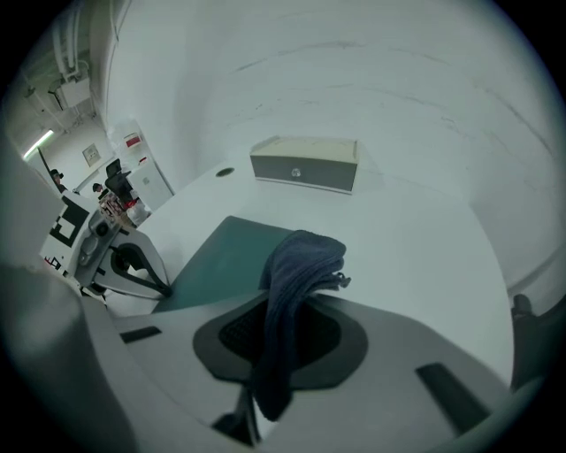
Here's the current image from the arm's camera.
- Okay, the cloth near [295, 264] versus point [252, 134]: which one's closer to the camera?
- the cloth near [295, 264]
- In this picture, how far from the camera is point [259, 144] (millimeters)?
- roughly 298 millimeters
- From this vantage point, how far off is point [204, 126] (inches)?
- roughly 16.4 inches
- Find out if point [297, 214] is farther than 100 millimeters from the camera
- yes
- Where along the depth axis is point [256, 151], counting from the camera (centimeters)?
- roughly 28.7 centimeters
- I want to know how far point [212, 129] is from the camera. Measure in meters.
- roughly 0.414 meters
